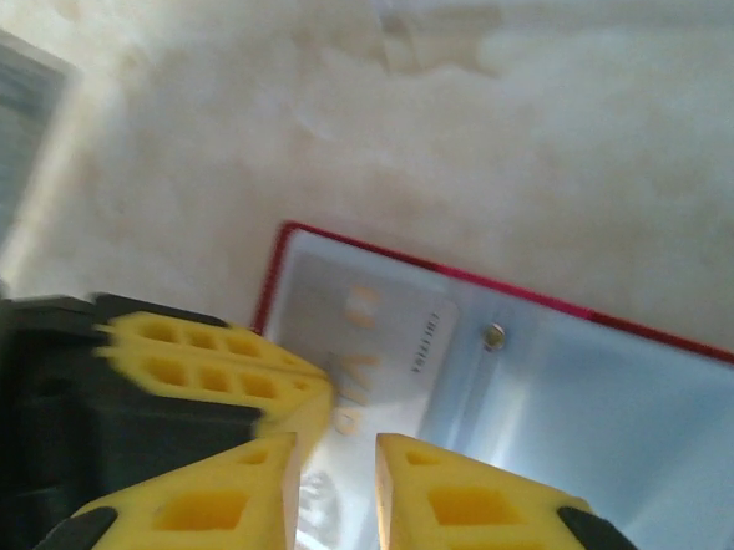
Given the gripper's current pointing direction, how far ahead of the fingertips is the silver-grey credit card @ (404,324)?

6.3 centimetres in the pointing direction.

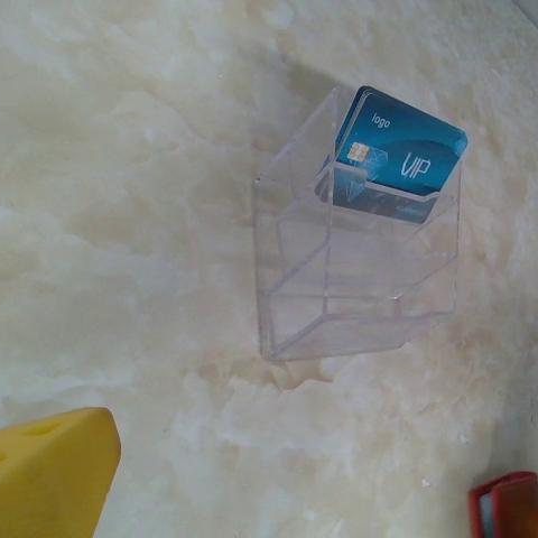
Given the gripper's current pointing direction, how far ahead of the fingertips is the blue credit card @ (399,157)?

16.2 centimetres in the pointing direction.

